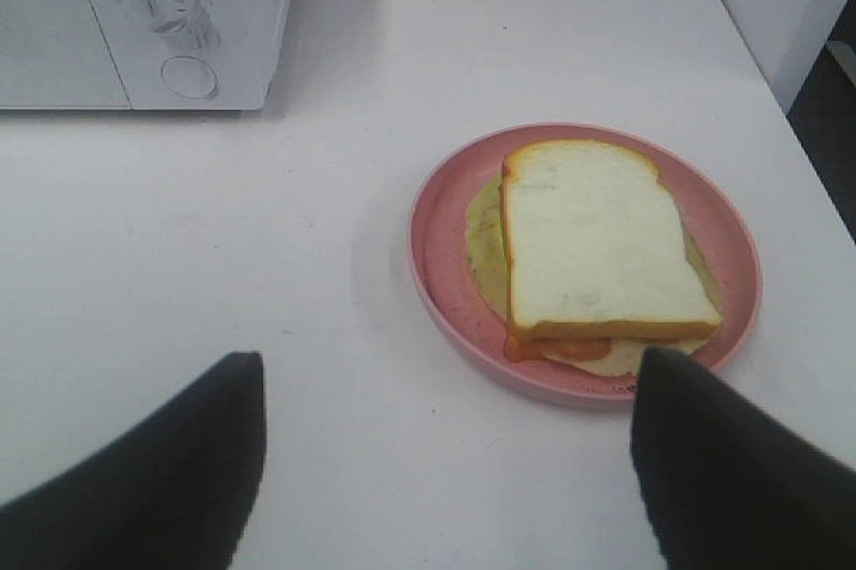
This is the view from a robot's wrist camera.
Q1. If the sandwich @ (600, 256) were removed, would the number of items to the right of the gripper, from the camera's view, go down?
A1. yes

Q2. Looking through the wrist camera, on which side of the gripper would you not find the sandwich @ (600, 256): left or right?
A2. left

